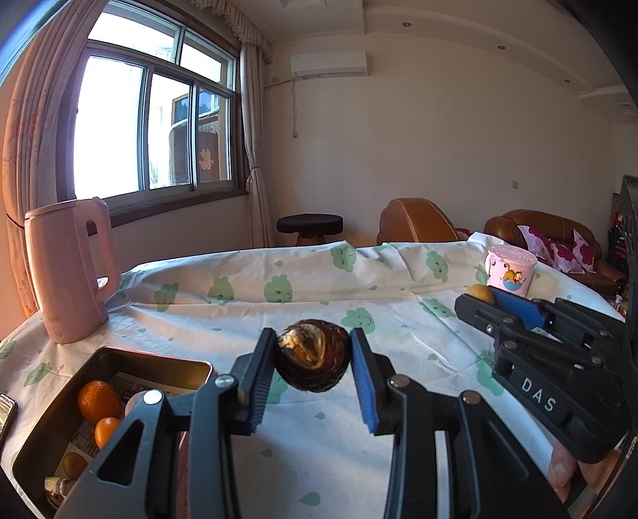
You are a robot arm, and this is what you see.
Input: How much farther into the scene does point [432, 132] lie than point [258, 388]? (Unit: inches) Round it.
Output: 74
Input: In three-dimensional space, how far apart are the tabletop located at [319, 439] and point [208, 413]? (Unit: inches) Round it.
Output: 5
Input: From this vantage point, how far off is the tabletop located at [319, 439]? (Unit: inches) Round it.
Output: 6
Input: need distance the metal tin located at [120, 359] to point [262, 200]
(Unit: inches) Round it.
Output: 88
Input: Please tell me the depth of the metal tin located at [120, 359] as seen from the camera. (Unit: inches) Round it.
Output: 7
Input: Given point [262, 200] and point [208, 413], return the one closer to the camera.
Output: point [208, 413]
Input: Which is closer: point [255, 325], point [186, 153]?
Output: point [255, 325]
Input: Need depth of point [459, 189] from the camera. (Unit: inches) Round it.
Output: 82
